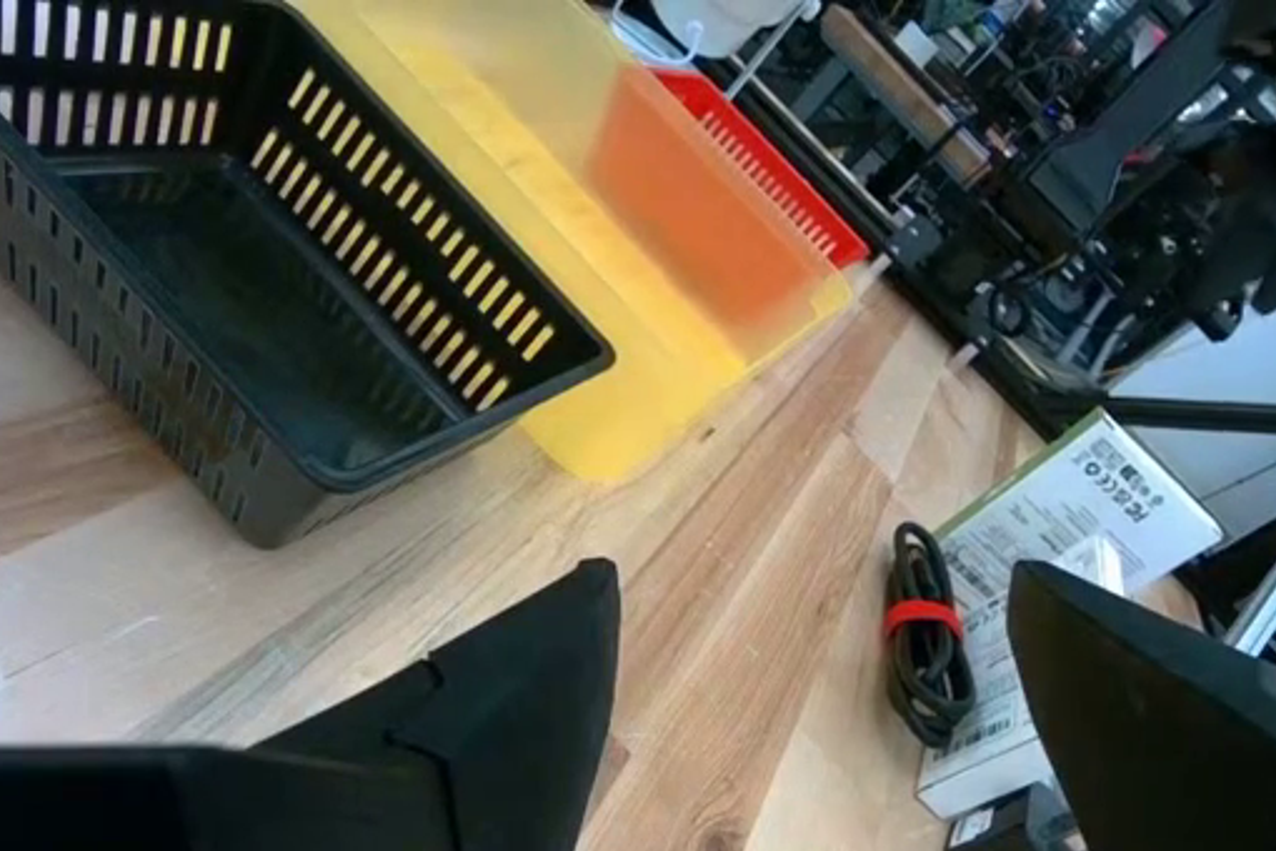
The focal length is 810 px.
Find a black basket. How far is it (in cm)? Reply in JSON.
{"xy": [233, 234], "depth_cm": 25.8}
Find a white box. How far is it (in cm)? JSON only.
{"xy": [1097, 489], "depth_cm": 37.3}
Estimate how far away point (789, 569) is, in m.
0.34
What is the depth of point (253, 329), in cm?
24.2
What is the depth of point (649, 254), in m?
0.43
